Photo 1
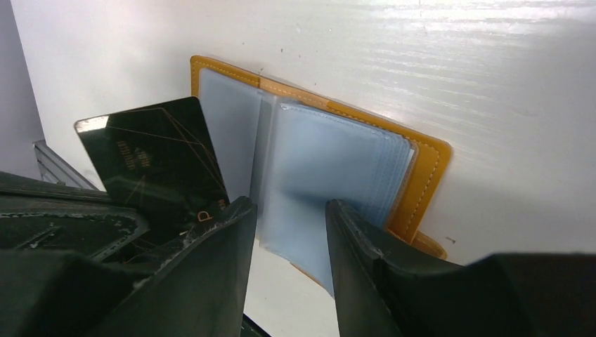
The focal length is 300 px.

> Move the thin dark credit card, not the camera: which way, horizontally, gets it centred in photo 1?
right
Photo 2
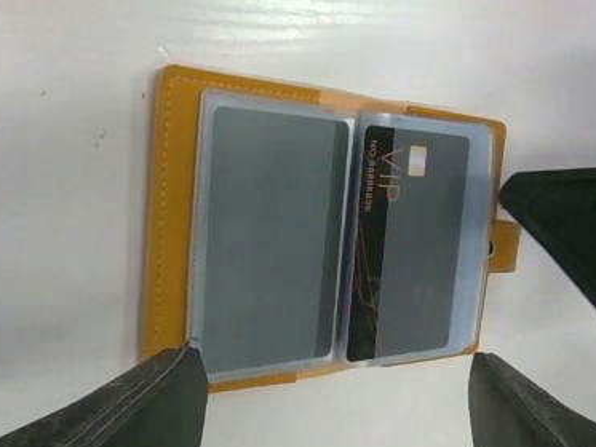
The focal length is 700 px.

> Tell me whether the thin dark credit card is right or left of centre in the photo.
right
